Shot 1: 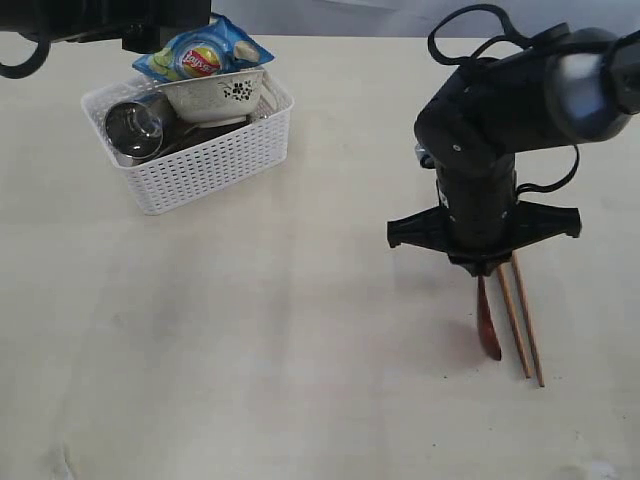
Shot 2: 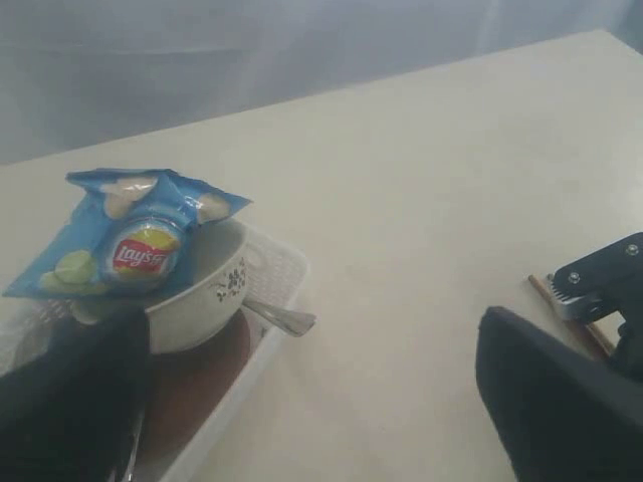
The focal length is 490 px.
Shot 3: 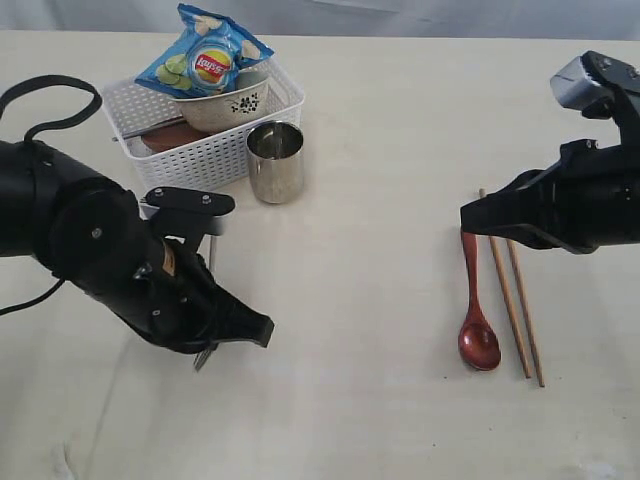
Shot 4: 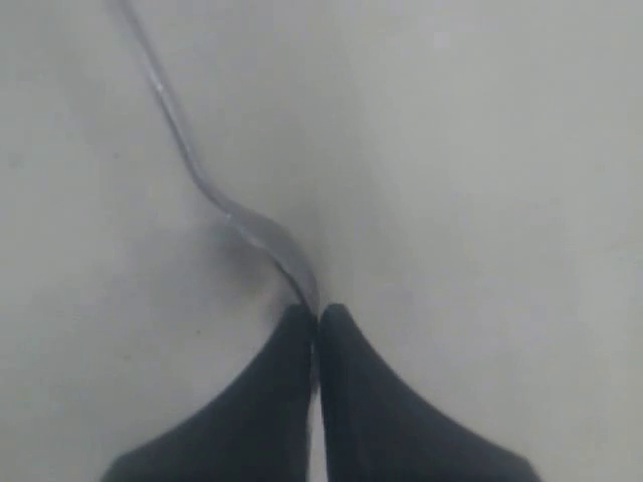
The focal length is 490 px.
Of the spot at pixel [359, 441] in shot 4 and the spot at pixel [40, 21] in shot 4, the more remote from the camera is the spot at pixel [40, 21] in shot 4.
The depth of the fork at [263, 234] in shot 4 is 13 cm.
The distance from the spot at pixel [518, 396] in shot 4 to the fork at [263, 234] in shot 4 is 9 cm.
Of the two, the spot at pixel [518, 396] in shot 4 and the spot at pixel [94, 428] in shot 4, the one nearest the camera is the spot at pixel [94, 428] in shot 4.
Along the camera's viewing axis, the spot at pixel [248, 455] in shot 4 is 6 cm out.
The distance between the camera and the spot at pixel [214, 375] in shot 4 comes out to 14 cm.
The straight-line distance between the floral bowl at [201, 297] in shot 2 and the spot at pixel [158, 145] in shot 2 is 32 cm.
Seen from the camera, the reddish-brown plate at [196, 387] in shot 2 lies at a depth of 35 cm.
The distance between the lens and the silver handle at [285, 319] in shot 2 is 35 cm.
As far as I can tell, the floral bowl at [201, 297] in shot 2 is 32 cm from the camera.
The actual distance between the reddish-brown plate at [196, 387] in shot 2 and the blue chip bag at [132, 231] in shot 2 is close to 12 cm.
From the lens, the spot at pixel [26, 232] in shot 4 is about 12 cm away.
